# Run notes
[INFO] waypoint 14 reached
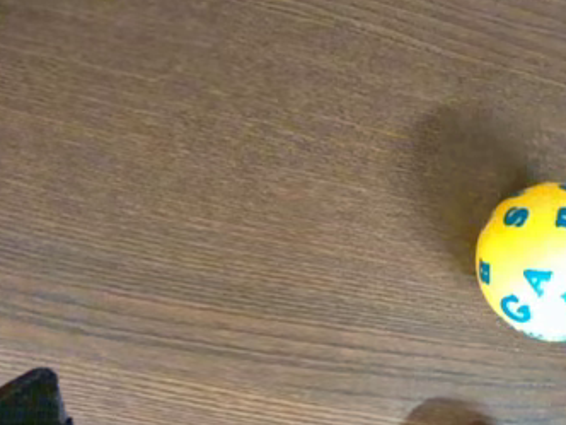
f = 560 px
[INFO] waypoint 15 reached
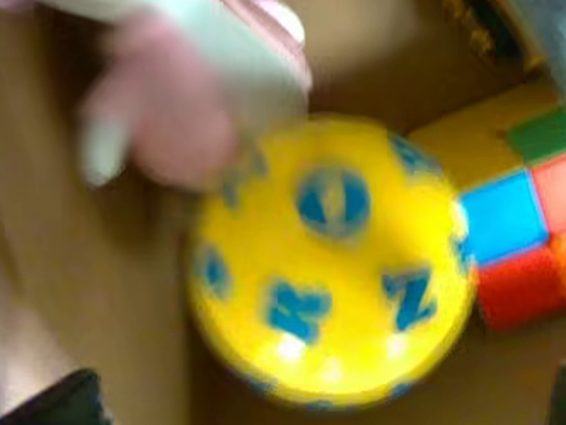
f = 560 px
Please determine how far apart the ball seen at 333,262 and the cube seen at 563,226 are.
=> A straight line from the ball seen at 333,262 to the cube seen at 563,226 would be 6.4 centimetres long.
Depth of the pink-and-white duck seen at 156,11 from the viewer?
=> Relative to the camera, the pink-and-white duck seen at 156,11 sits at a depth of 12.9 centimetres.
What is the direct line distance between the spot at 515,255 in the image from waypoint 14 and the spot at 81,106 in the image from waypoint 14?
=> The direct distance between the spot at 515,255 in the image from waypoint 14 and the spot at 81,106 in the image from waypoint 14 works out to 20.1 centimetres.
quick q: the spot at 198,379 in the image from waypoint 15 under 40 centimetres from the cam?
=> yes
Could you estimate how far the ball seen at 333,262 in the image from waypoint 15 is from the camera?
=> The depth of the ball seen at 333,262 in the image from waypoint 15 is 13.6 centimetres.
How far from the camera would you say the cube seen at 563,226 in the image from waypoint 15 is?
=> The cube seen at 563,226 in the image from waypoint 15 sits 14.4 centimetres from the camera.
